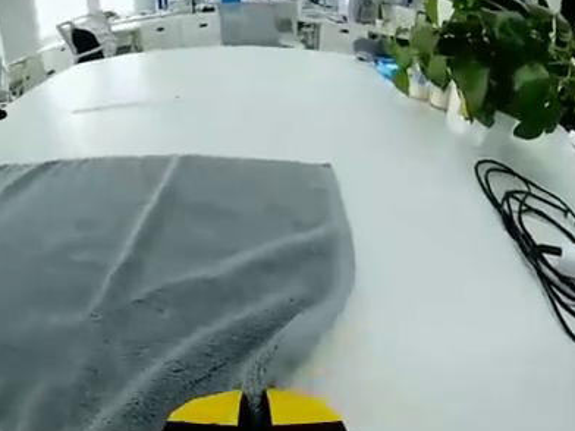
Question: Of point (464, 63) and the grey towel located at (115, 307), which is a longer way from the camera?
Answer: Point (464, 63)

Question: What's the as-the-crow-flies distance from the white table located at (423, 336) to the grey towel located at (115, 307), in mm? No need to be exact.
Answer: About 228 mm

Question: For the white table located at (423, 336) and point (99, 348), whose distance to the camera is larger?
Answer: The white table located at (423, 336)

Question: quick check: point (288, 178) or point (57, 292) closer to cam?
Answer: Point (57, 292)

